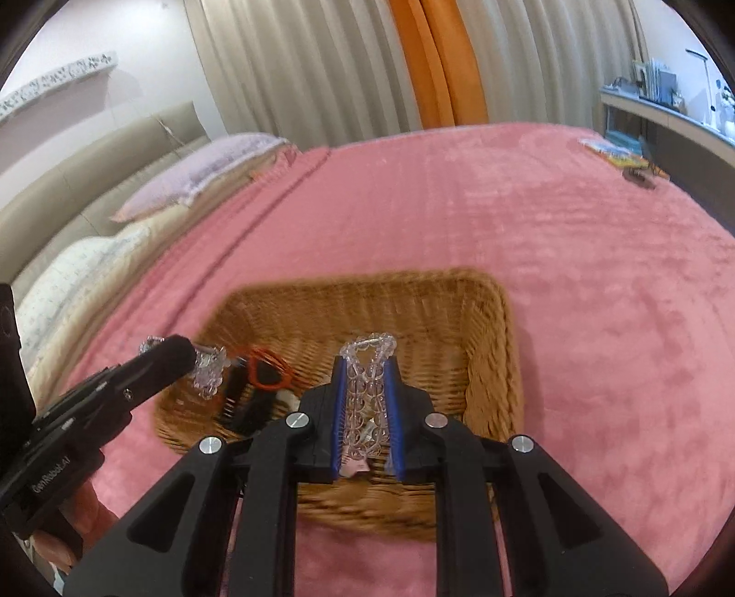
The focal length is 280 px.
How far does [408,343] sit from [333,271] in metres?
0.173

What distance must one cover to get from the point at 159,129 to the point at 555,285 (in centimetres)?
169.0

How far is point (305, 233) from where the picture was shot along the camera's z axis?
0.500 m

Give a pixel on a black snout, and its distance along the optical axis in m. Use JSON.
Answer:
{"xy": [179, 356], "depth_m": 0.103}

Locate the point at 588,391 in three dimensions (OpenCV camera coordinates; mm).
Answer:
(172, 72, 160)

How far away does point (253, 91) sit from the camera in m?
1.462

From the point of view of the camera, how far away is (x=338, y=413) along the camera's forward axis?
0.272 ft

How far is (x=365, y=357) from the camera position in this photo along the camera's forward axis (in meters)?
0.131

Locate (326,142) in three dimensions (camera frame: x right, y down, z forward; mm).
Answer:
(-265, -1036, 1667)

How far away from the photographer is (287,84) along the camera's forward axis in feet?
4.603

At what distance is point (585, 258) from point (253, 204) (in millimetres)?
784

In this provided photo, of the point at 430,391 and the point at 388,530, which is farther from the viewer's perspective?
the point at 430,391

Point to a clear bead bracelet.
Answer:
(368, 381)

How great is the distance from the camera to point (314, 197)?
2.167ft

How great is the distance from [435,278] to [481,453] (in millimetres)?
167

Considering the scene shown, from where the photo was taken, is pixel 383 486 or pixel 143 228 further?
pixel 143 228

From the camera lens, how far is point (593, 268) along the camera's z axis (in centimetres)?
24.5

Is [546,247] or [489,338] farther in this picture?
[546,247]

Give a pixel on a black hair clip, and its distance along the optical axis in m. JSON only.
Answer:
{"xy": [248, 404], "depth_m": 0.189}

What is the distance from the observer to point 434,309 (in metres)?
0.229
